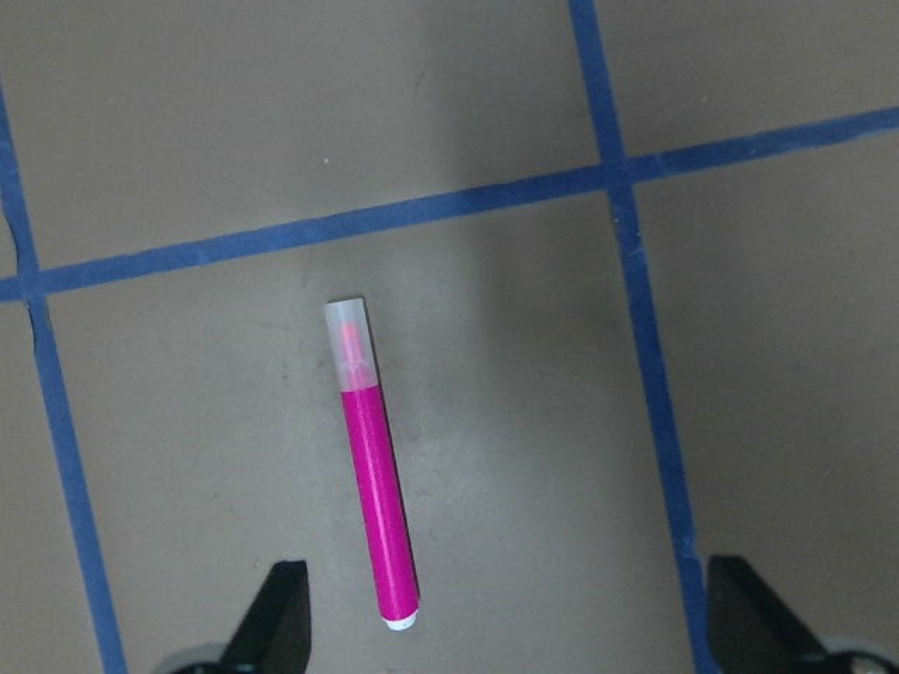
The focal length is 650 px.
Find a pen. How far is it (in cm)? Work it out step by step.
Position in the image: (375, 485)
Opposite edges: (344, 299), (404, 628)
Span in the image = sqrt((404 - 344)^2 + (628 - 299)^2) = 334 px
Physical span ≈ 13.6 cm
Depth = focal length * physical span / span in the image = 650 * 13.6 / 334 = 26.5 cm
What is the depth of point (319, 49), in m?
0.254
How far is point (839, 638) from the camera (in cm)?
26.6
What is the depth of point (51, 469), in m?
0.268
